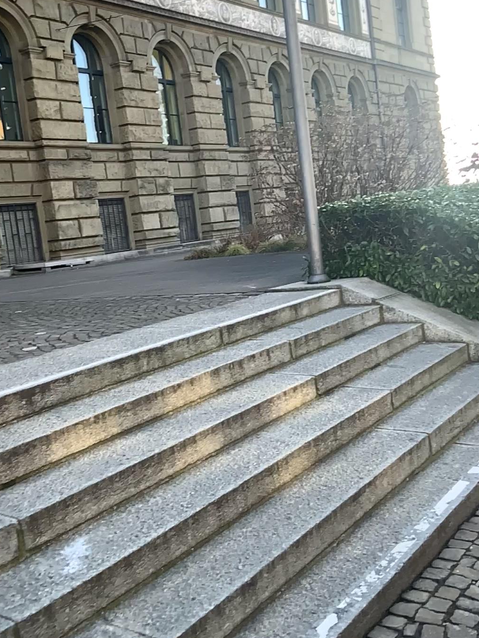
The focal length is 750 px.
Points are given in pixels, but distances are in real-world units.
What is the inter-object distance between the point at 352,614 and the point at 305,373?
82.3 inches

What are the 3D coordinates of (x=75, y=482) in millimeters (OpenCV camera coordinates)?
(-668, 668, 3103)

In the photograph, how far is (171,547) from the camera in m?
3.02

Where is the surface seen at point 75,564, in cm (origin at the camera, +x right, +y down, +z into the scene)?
(-57, 86, 268)

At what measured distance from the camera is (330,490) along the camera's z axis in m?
3.56

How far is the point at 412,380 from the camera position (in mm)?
4957

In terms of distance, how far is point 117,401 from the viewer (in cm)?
380

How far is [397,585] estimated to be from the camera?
3050 mm

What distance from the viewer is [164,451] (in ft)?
11.7

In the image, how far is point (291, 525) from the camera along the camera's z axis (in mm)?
3216

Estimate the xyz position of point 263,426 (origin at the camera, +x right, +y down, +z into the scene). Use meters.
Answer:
(0.13, 0.57, 4.06)

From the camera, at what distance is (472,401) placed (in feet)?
15.9

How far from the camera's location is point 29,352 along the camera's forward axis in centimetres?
467
